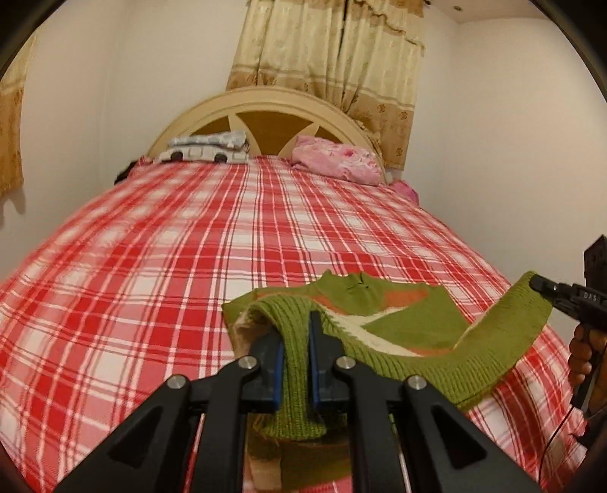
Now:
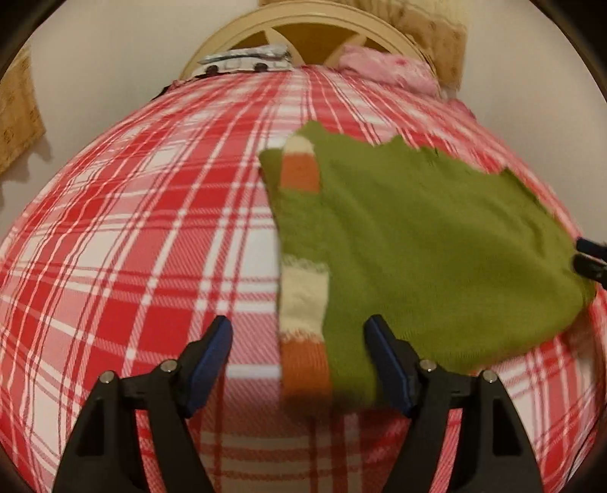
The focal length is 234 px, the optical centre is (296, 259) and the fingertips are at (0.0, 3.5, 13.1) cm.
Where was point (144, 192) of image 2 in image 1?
[136, 323]
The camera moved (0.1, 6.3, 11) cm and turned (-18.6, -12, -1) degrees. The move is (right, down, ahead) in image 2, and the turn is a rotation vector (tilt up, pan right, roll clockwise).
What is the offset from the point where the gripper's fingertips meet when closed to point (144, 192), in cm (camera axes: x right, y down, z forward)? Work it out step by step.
Same point in image 1: (136, 323)
Lens distortion: too large to triangulate
Estimated depth: about 20.4 cm
Right of the camera: about -16.3 cm
Down from the camera: about -7.1 cm
From the fingertips = (right, down, depth) - fingertips = (-16.3, -7.1, 20.4) - (0.0, 3.5, 13.1) = (-16.3, -10.6, 7.3) cm
Between the fingers? no
